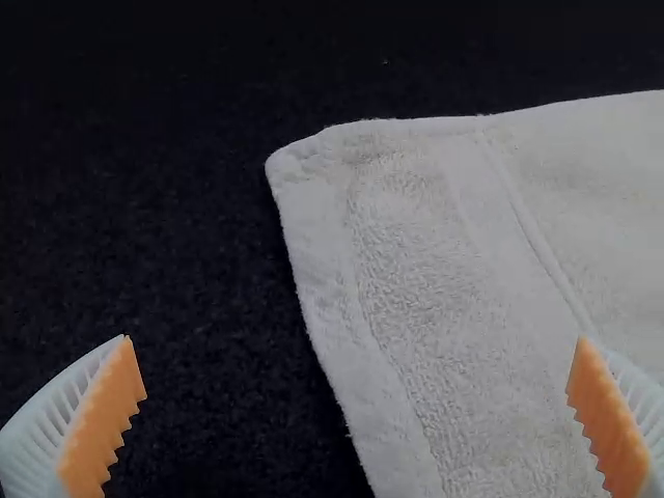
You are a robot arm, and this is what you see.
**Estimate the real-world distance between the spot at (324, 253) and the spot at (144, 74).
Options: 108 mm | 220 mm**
108 mm

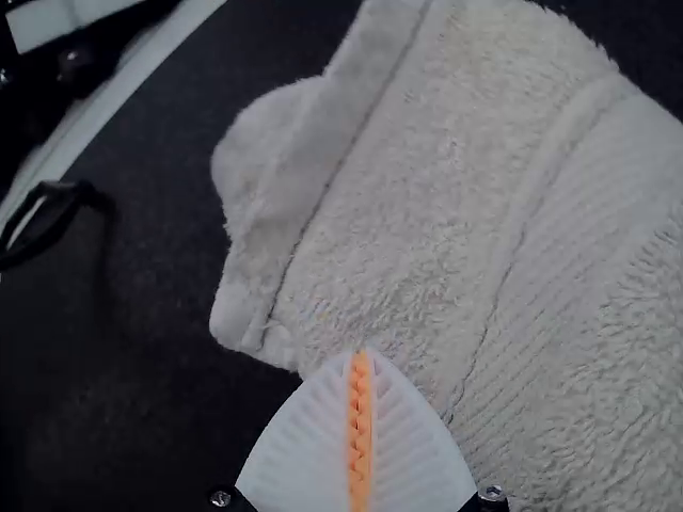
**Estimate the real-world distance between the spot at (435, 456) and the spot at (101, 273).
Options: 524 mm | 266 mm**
266 mm

